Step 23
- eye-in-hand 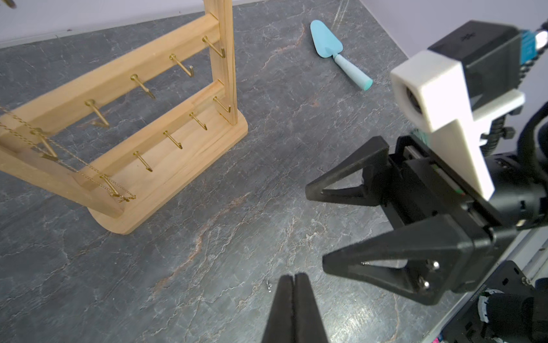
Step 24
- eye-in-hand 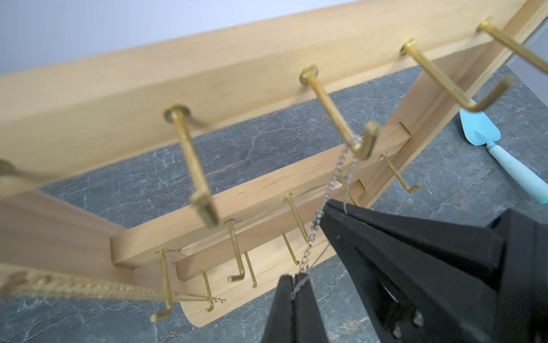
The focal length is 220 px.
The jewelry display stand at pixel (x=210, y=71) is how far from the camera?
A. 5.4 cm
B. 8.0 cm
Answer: A.
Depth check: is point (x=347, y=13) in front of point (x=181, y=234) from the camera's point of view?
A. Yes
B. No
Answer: A.
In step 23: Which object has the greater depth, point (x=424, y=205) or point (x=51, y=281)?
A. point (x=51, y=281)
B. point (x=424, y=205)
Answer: A.
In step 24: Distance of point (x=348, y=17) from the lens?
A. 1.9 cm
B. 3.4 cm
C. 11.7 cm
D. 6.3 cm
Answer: D.
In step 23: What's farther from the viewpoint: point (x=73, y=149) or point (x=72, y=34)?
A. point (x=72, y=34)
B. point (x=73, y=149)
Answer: A.
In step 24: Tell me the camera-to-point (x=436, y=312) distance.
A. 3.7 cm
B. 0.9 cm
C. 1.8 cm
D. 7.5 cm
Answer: D.
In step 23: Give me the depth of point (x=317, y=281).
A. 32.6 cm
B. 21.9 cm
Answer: A.
